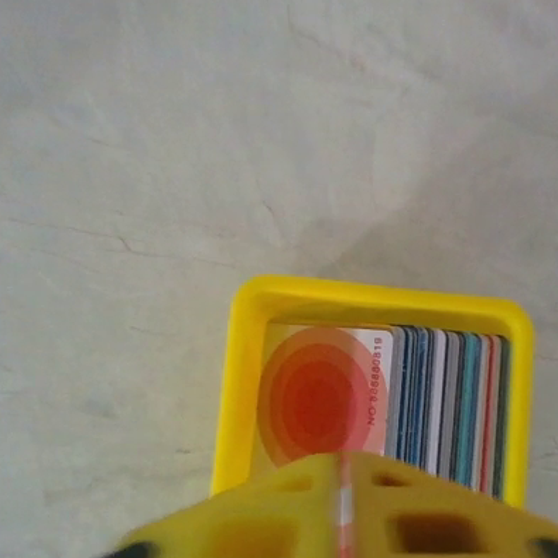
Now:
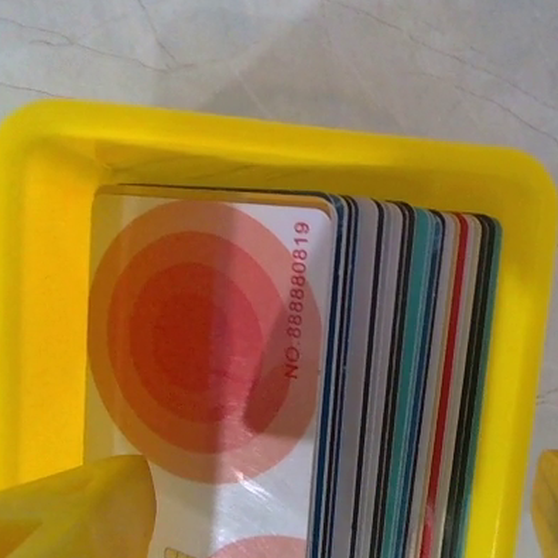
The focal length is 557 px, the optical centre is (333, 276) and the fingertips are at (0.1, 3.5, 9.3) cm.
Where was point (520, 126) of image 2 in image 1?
[502, 278]
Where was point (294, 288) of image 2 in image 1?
[373, 374]
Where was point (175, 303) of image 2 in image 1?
[309, 383]
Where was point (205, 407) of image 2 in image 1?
[322, 445]
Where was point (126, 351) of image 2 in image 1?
[279, 410]
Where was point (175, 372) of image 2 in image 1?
[306, 423]
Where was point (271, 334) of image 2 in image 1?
[361, 401]
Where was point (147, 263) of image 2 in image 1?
[294, 361]
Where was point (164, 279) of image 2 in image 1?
[303, 370]
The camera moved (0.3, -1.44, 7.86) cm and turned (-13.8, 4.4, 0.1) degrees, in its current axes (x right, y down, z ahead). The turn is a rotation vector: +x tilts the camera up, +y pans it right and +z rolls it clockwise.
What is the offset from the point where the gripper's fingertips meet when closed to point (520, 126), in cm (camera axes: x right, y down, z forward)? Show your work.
In image 1: (502, 278)
Lens distortion: small
Without the rotation = (502, 278) rotated by (13.8, -4.4, -0.1) degrees = (460, 142)
Shift in x = 460 - 520 = -60 px
Pixels from centre = 460 - 333 = 127 px
Depth = (focal length · move right - pixels from centre · move ahead) / shift = (557 · 0.3 - 127 · 7.86) / (-60) = (167.1 - 998.22) / (-60) = -831.12 / (-60) = 13.9 cm
Right of the camera = (x - centre x) · depth / focal length = (520 - 333) · 13.9 / 557 = 4.7 cm
Down from the camera = (y - centre y) · depth / focal length = (126 - 276) · 13.9 / 557 = -3.7 cm
Offset = (right, down, depth) - fingertips = (4.7, -3.7, 13.9) - (0.1, 3.5, 9.3) = (4.6, -7.2, 4.6) cm
Between the fingers? no
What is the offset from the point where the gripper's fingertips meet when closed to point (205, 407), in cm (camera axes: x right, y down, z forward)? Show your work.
In image 1: (322, 445)
Lens distortion: small
Without the rotation = (322, 445) rotated by (13.8, -4.4, -0.1) degrees = (280, 306)
Shift in y = 306 - 407 = -101 px
Pixels from centre = 306 - 276 = 30 px
Depth = (focal length · move down - pixels from centre · move ahead) / shift = (557 · (-1.44) - 30 · 7.86) / (-101) = (-802.08 - 235.8) / (-101) = -1037.88 / (-101) = 10.3 cm
Right of the camera = (x - centre x) · depth / focal length = (205 - 333) · 10.3 / 557 = -2.4 cm
Down from the camera = (y - centre y) · depth / focal length = (407 - 276) · 10.3 / 557 = 2.4 cm
Offset = (right, down, depth) - fingertips = (-2.4, 2.4, 10.3) - (0.1, 3.5, 9.3) = (-2.5, -1.1, 1.0) cm
Between the fingers? maybe
